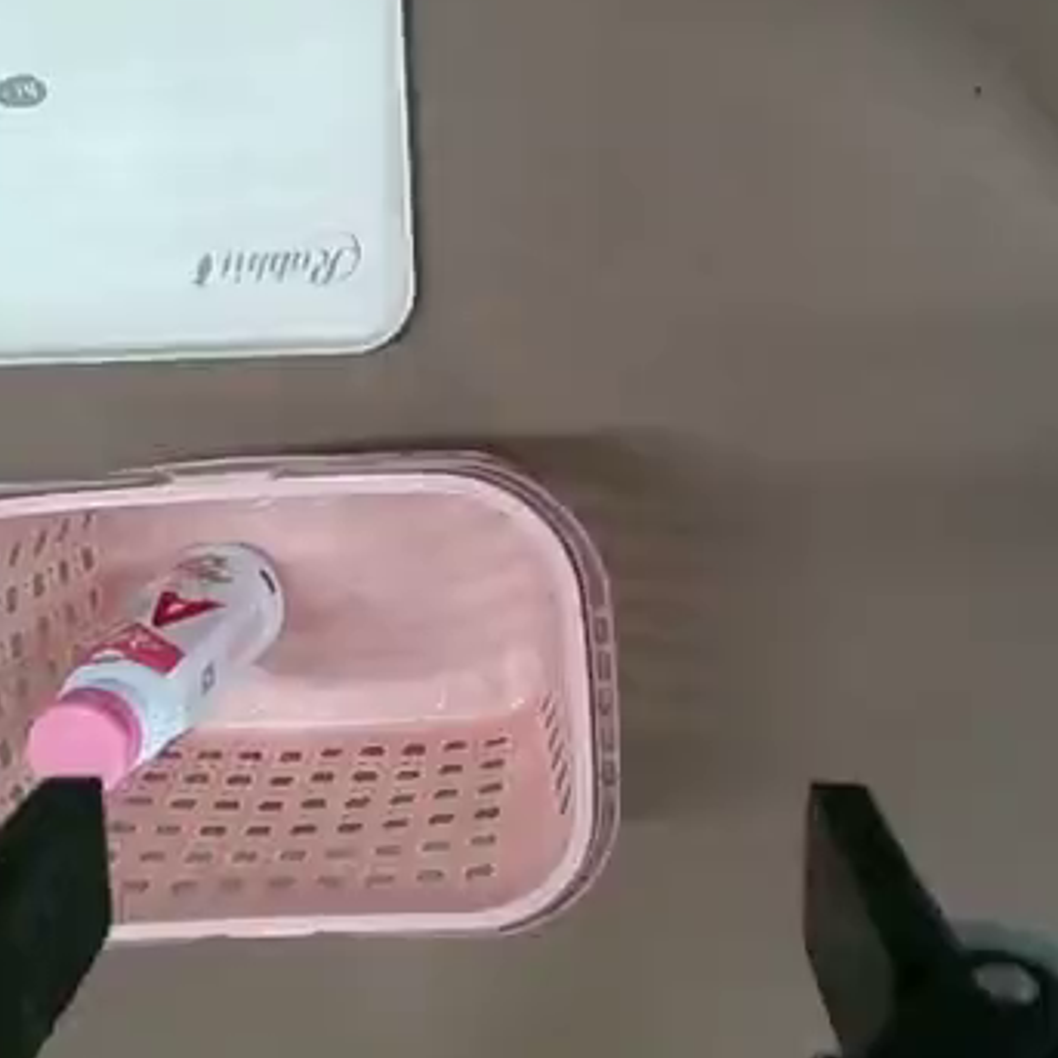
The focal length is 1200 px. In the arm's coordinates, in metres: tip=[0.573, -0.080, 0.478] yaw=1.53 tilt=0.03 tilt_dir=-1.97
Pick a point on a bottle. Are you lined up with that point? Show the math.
Bottle: at (202, 624)
Going straight down, the gripper lands at: (549, 401)
Offset right in the picture ≈ -0.154 m
Offset up in the picture ≈ -0.090 m
Picture right, in the arm's axes = (cos(yaw), sin(yaw)) = (cos(1.53), sin(1.53)) = (0.041, 0.999)
Picture up, in the arm's axes = (-sin(yaw), cos(yaw)) = (-0.999, 0.041)
Move = offset right × picture right + offset up × picture up = -0.154 × (0.041, 0.999) + (-0.090) × (-0.999, 0.041) = (0.084, -0.158) m
New position = tip + move = (0.573, -0.080) + (0.084, -0.158) = (0.657, -0.238) m
Length of the move = √(0.084² + (-0.158)²) = 0.179 m
Lined up (within 0.02 m)? 0.179 ≥ 0.02, so no
